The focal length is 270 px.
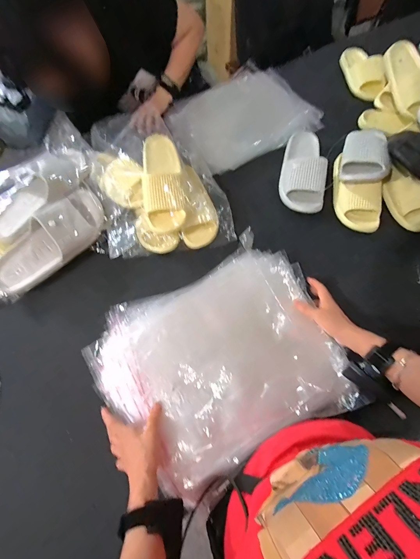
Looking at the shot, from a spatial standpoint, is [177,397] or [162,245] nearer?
[177,397]

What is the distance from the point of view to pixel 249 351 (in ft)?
1.712

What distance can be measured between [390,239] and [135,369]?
68.4cm

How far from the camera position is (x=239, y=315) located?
1.785ft

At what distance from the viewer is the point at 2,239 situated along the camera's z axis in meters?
0.617

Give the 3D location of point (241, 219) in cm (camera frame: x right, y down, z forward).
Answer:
(9.2, -17.4, 78.1)

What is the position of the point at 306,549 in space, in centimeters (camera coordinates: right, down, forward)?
(6.3, 17.7, 17.8)

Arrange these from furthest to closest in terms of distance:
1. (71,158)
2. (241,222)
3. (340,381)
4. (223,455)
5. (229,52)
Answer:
(229,52) → (241,222) → (71,158) → (340,381) → (223,455)

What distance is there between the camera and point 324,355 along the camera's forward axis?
1.687 feet

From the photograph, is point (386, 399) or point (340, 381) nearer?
point (386, 399)

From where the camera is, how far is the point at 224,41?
80.70 inches

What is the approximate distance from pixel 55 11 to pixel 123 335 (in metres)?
0.934

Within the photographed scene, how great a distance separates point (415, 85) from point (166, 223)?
0.847 meters

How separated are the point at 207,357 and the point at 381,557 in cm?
36.9

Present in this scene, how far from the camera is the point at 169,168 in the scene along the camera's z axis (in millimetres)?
648

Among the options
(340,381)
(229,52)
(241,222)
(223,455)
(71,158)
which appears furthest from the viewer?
(229,52)

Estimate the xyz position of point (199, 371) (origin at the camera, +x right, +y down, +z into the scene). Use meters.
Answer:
(-0.019, 0.174, 0.509)

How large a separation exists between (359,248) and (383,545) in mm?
672

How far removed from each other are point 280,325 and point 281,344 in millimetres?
37

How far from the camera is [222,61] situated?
215.2 cm

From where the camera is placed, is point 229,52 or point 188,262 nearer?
point 188,262

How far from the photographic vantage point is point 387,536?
0.558 ft

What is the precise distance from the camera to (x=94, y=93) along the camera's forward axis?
926 mm
